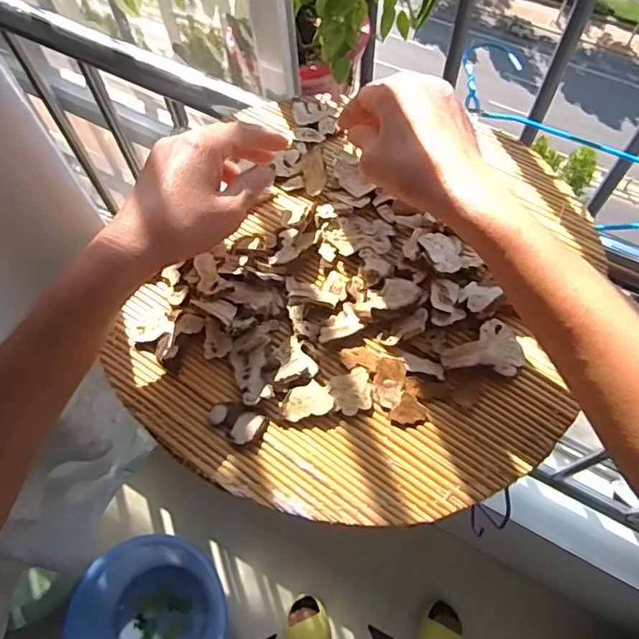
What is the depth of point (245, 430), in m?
0.337
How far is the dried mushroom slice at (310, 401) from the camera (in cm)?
34.6
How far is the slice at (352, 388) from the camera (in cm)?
34.9
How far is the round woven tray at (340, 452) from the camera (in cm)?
38.9
